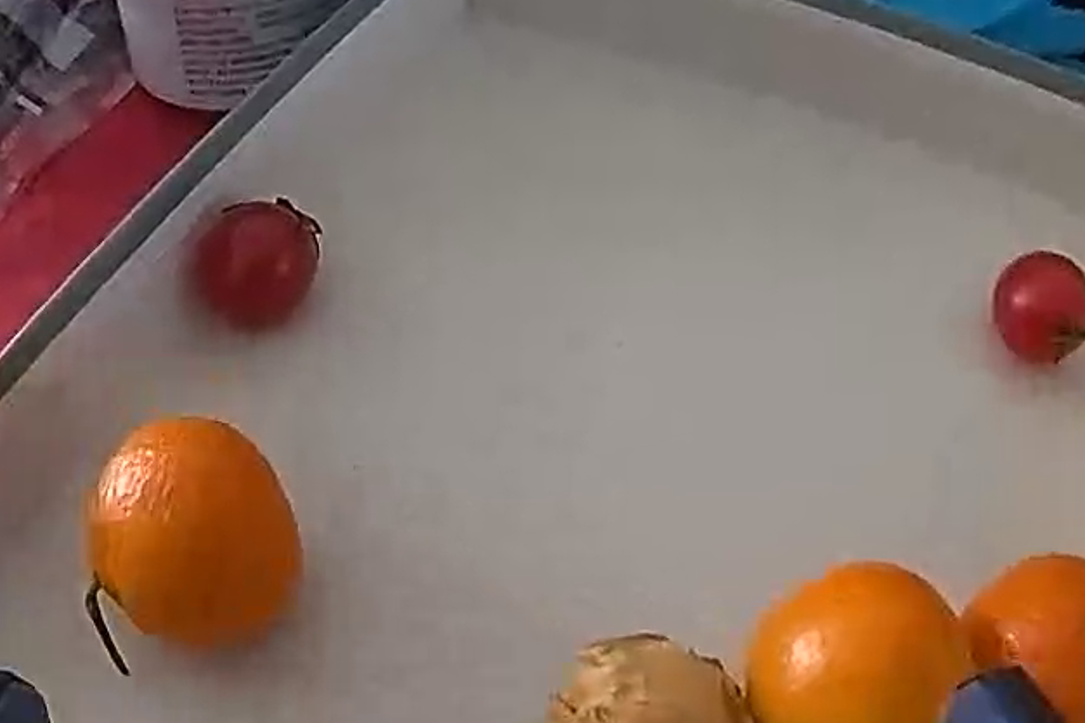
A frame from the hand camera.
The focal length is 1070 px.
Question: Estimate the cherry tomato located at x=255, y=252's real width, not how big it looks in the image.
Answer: Maybe 2.4 cm.

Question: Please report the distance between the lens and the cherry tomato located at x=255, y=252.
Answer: It's about 19.7 cm away.

